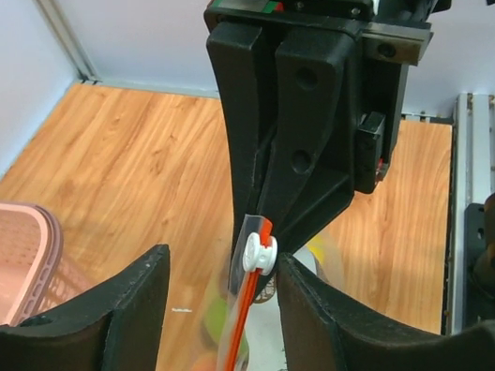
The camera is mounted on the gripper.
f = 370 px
Relative to the white slider seen at 260,258, the gripper is on the left.
Relative to the gripper, the orange zip strip seen at 266,228 is on the right.
